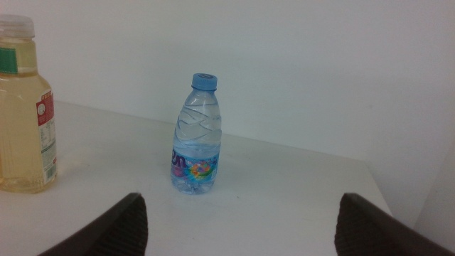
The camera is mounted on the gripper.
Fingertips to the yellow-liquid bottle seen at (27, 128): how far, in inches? 13.6 inches
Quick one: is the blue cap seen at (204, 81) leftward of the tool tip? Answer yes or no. Yes
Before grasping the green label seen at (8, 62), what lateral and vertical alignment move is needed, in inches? 9.4 inches to the left, then 0.7 inches up
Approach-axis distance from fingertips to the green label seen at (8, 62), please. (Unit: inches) 9.5 inches
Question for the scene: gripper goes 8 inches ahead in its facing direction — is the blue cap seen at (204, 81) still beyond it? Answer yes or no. Yes
